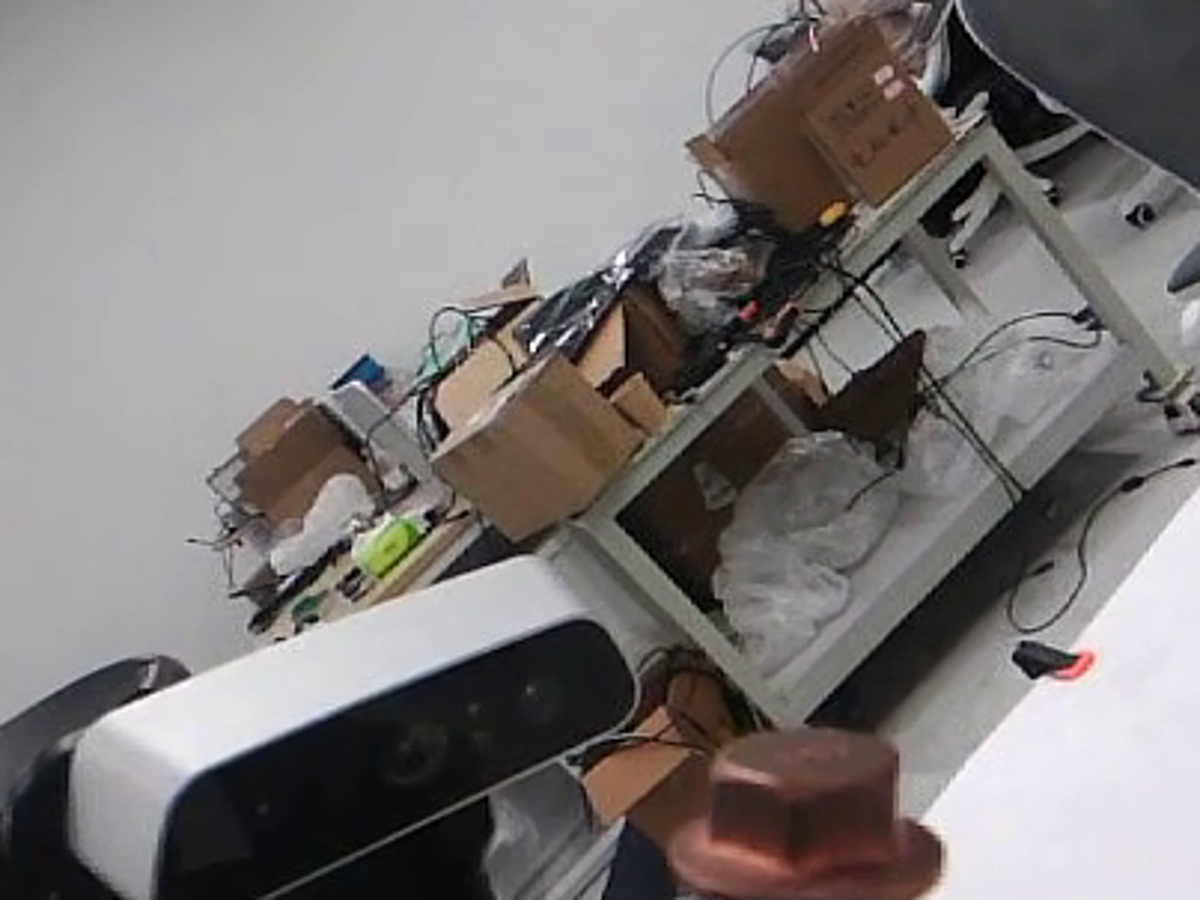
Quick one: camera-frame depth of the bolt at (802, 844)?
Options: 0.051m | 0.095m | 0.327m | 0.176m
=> 0.095m
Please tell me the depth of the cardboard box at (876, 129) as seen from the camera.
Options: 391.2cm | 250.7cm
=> 250.7cm
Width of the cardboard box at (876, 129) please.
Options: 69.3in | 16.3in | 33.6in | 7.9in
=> 7.9in
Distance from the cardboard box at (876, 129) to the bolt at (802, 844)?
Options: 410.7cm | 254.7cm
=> 254.7cm
